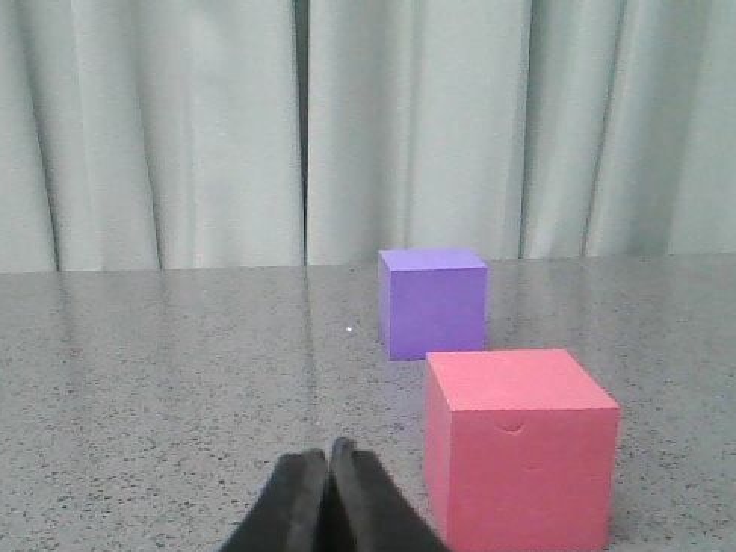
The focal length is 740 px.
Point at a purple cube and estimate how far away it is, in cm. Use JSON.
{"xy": [431, 288], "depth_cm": 45.7}
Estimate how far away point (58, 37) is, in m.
0.65
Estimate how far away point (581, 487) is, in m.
0.27
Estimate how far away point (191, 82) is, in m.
0.67
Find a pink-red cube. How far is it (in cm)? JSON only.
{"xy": [522, 424], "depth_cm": 25.7}
